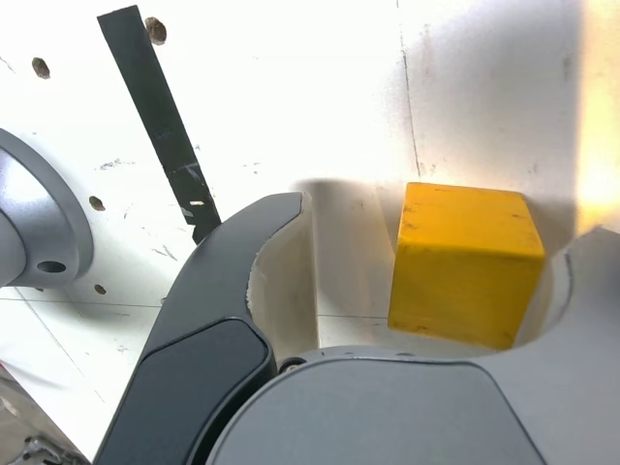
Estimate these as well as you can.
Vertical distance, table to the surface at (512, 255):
4 cm.
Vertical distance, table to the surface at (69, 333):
0 cm.
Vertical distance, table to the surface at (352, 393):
10 cm.
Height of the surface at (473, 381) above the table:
10 cm.
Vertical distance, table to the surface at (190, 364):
10 cm.
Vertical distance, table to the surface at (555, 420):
10 cm.
